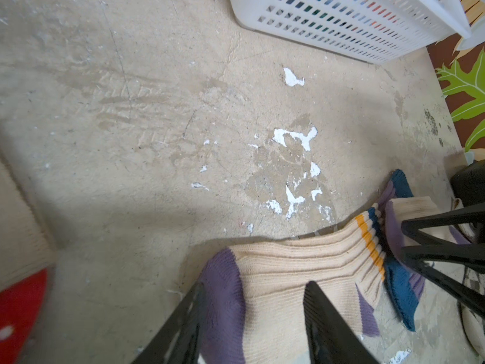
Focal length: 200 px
**Question:** If I wanted my jaws lined up with the white basket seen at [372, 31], how far would I slide sideways? Answer in a sentence.
**Answer:** Lining my fingers up with the white basket takes a sideways move of 0.126m right.

**Question:** Please estimate how far the white basket lies ahead of the gripper tips along its pointing axis. Answer in a sentence.
**Answer:** The fingertips would draw level with the white basket after a forward move of 0.207m.

**Question:** Measure how far the white basket sits above or below the gripper's centerline in the wrist view. Answer in a sentence.
**Answer:** In end-effector coordinates, the vertical delta from the gripper's pointing axis to the white basket is 0.123m up.

